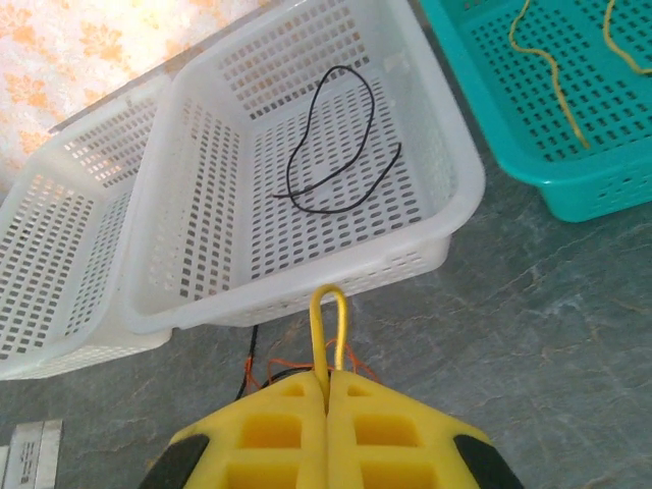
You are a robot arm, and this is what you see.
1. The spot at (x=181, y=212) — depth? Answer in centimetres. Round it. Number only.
37
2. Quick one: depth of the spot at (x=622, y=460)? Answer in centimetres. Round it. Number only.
21
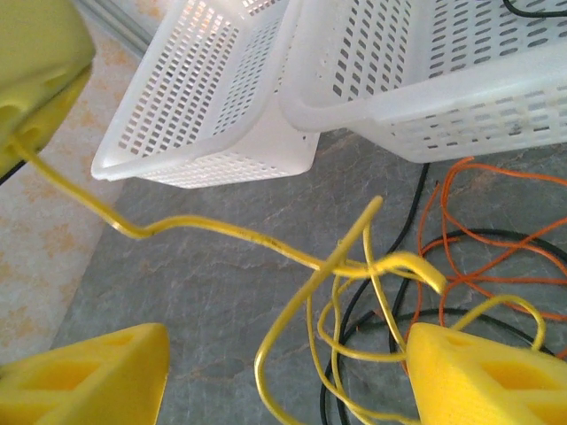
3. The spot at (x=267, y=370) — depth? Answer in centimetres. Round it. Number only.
25
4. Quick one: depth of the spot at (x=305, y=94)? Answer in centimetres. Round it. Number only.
19
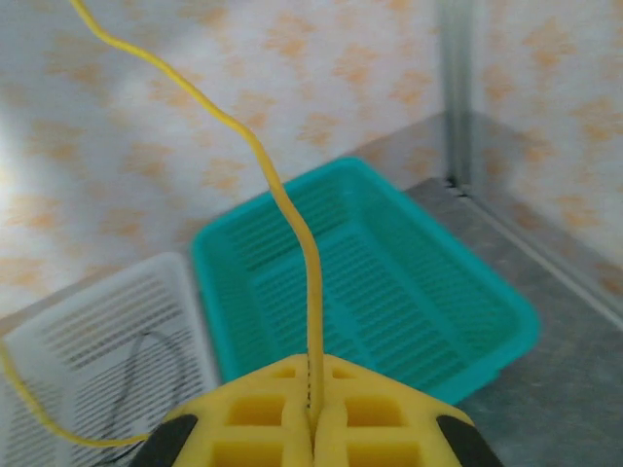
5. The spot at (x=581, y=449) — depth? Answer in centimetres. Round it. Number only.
32
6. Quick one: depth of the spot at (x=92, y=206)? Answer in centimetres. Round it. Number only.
47
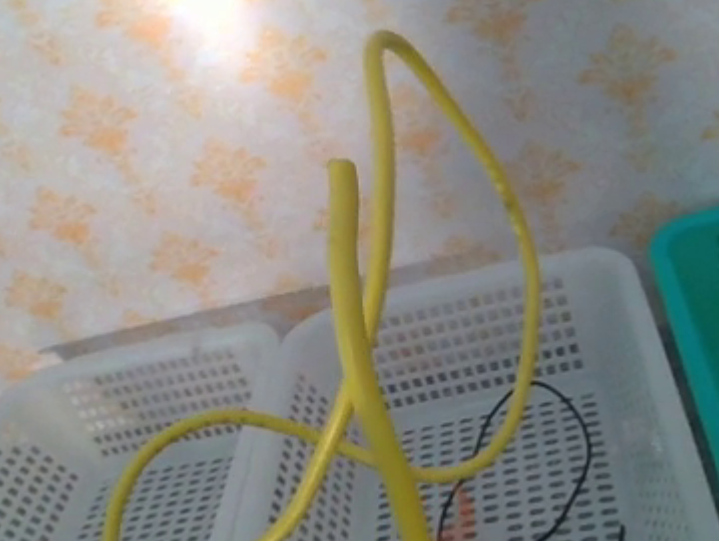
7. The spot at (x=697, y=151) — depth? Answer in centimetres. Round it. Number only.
52
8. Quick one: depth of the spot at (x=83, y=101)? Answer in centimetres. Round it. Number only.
56
